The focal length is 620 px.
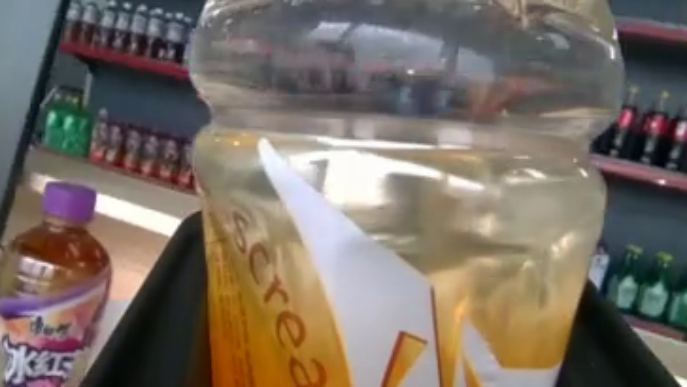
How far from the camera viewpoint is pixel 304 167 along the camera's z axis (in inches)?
3.11

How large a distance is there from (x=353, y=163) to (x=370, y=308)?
0.061 feet

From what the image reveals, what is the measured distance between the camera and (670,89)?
189.5 centimetres

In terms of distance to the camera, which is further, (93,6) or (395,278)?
(93,6)

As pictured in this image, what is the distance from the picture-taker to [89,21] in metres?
2.152

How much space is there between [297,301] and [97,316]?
1.079 feet

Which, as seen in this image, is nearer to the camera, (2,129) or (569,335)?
(569,335)

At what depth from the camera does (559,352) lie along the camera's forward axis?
0.289 feet

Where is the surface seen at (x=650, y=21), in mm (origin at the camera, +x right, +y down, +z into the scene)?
(901, -501, 1910)

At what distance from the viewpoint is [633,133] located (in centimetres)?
182.1

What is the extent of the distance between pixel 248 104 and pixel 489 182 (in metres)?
0.035

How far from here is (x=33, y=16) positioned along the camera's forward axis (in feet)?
1.934

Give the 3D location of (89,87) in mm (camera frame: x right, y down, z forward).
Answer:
(-931, -387, 2283)

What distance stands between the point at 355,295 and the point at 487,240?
0.018 m

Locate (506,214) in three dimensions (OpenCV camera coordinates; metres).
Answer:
(0.020, 0.003, 0.079)

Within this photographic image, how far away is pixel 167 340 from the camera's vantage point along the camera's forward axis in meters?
0.089

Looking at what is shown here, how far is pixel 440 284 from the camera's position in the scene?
0.259ft

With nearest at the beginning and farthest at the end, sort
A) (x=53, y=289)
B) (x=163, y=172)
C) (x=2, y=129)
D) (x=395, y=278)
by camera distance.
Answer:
(x=395, y=278) → (x=53, y=289) → (x=2, y=129) → (x=163, y=172)

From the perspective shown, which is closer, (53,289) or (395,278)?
(395,278)

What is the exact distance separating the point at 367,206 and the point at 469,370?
2.6 centimetres

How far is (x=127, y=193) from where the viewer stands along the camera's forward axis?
0.611m

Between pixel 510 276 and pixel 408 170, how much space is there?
0.064 ft

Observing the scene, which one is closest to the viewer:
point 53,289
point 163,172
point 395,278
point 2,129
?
point 395,278
